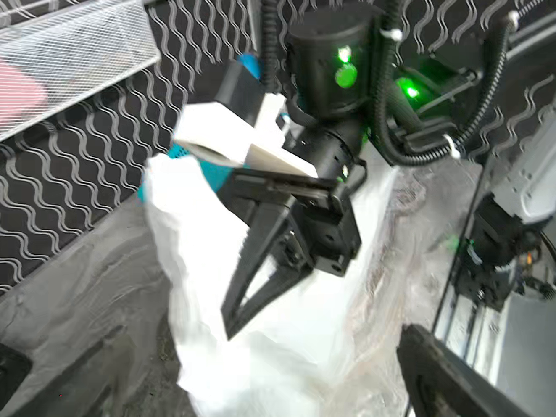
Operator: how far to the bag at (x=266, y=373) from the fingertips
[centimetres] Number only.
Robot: 10.5
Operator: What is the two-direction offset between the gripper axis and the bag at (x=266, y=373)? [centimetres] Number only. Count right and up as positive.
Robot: (-0.3, -9.4)
